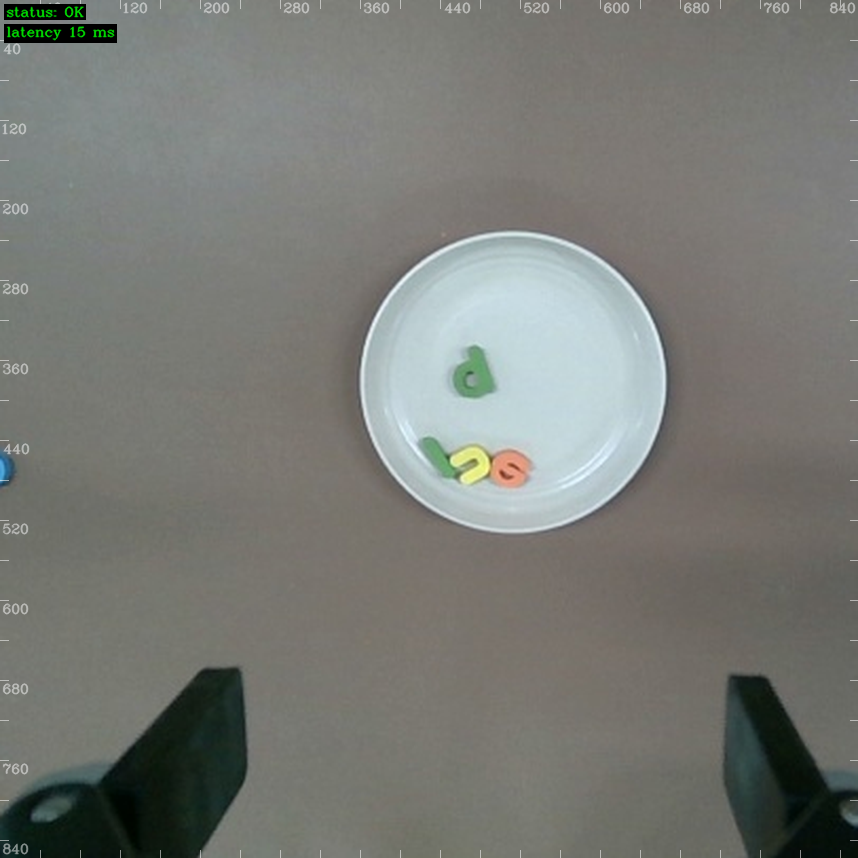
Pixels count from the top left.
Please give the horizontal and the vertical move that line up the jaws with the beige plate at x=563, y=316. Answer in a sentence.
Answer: Translate 1.0 inches to the right and 2.6 inches up.
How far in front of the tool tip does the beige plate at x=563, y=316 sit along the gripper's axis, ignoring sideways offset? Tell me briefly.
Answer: Something like 15.3 inches.
